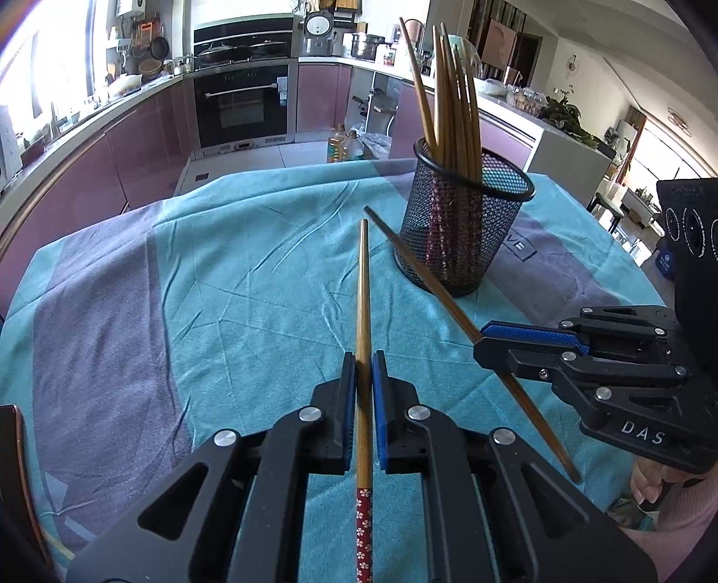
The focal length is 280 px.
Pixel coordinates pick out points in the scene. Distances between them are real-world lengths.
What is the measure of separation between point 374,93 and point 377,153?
0.41 m

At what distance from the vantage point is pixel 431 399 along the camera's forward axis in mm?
152

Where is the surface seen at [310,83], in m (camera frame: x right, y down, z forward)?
(-0.408, -1.654, 1.735)

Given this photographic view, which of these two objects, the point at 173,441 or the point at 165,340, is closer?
the point at 173,441

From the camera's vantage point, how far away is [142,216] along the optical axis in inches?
9.00

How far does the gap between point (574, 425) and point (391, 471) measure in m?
0.17

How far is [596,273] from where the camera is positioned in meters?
0.26

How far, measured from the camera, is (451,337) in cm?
18.2

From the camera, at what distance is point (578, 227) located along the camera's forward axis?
12.92 inches

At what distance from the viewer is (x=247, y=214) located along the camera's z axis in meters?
0.23

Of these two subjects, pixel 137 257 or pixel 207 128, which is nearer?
pixel 137 257

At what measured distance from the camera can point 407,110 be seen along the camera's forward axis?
1112 mm

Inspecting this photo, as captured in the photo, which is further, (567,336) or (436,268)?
(436,268)

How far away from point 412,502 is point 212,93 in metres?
2.42

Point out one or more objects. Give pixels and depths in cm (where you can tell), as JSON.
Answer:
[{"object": "single chopstick", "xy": [363, 292]}, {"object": "black mesh holder", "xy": [462, 233]}, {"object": "oven", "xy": [244, 105], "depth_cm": 168.0}]

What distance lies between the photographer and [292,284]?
19.5 centimetres

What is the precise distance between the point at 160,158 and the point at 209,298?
1628 mm

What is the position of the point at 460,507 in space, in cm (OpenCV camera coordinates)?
(2.1, 4.6, 4.2)
